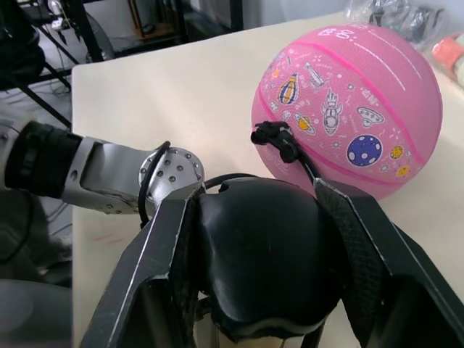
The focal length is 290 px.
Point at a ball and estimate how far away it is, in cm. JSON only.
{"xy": [351, 87], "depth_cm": 20.9}
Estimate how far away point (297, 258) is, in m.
0.068
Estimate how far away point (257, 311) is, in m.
0.061
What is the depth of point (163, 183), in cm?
23.6
